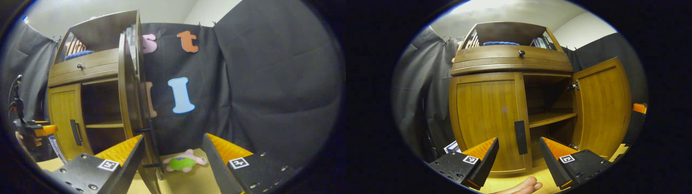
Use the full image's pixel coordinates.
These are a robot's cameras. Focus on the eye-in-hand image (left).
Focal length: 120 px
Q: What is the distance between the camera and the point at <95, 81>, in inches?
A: about 15.0 inches
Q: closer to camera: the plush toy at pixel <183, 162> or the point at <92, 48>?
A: the plush toy at pixel <183, 162>
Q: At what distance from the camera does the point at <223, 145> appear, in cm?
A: about 10.8 centimeters
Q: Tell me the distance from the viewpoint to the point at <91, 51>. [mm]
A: about 454 millimeters
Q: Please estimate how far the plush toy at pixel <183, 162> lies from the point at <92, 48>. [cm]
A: about 119.5 centimeters
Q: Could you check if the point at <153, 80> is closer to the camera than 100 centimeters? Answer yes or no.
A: yes
